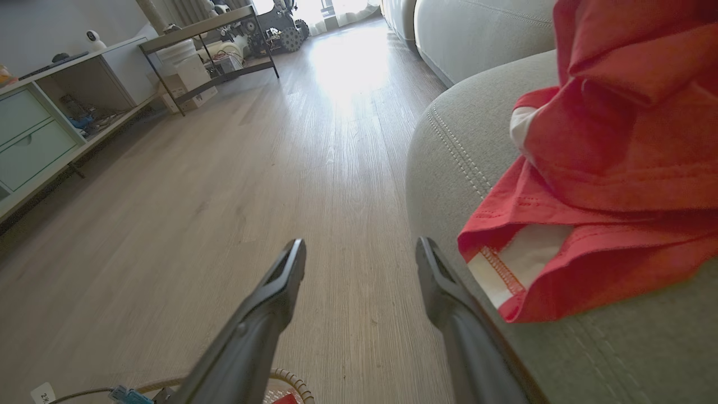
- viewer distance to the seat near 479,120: 0.24 meters.
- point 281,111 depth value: 1.43 meters.
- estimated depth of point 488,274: 0.15 meters.
